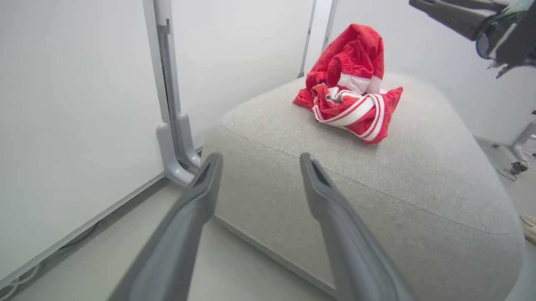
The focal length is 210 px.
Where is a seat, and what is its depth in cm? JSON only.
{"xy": [376, 179], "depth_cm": 29.1}
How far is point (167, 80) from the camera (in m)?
0.56
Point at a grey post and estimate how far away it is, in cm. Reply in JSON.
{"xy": [167, 105], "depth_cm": 58.4}
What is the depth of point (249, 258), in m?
0.52
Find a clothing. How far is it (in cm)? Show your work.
Location: (351, 100)
Opposite edges: (335, 127), (382, 39)
Size in the image = sqrt((382 - 335)^2 + (127 - 39)^2) = 100 px
Real size ≈ 16.2 cm
Distance = focal length * real size / size in the image = 210 * 16.2 / 100 = 34.0 cm
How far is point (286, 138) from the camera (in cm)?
36.1
